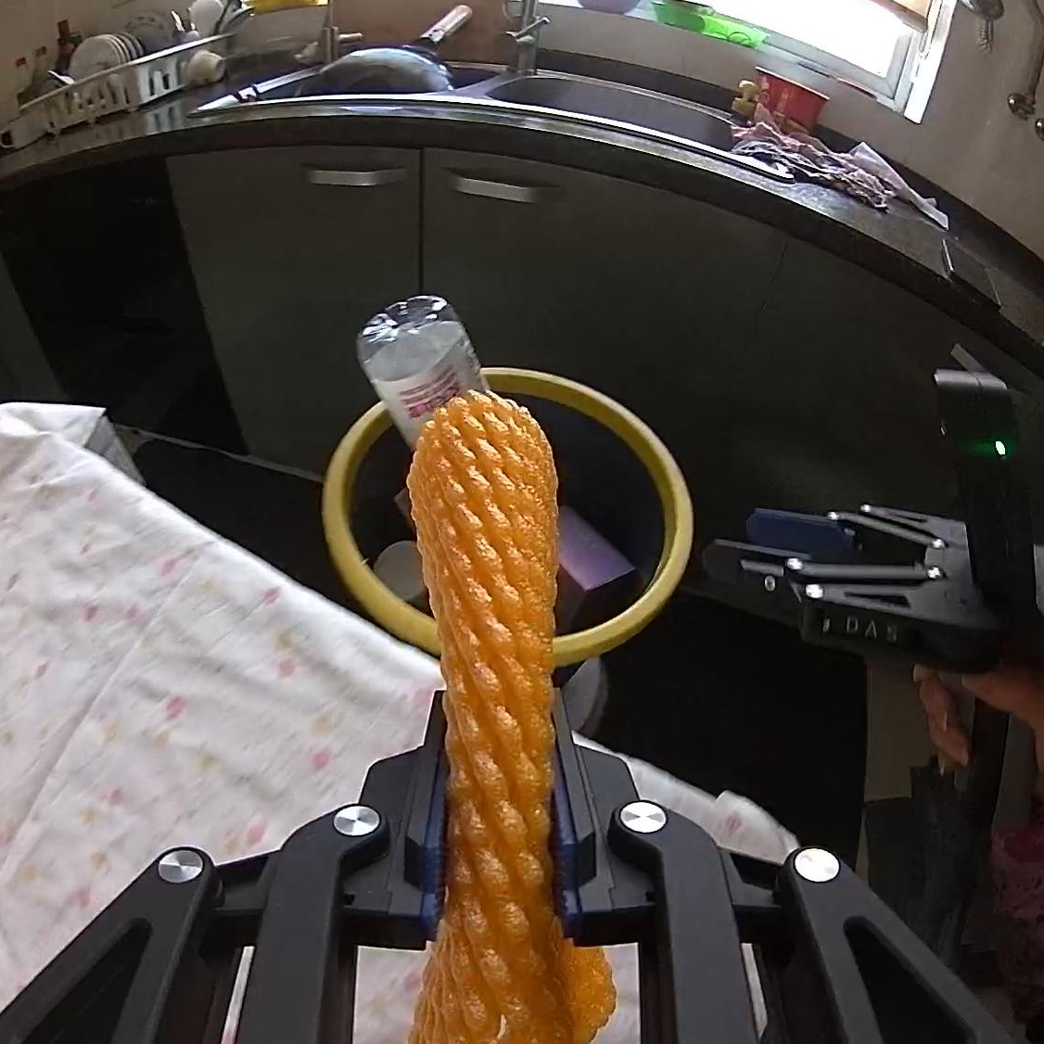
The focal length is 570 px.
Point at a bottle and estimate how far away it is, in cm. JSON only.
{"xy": [418, 358], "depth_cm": 31.6}
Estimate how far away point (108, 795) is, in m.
0.192
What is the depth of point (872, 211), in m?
0.465
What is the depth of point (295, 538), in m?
1.048
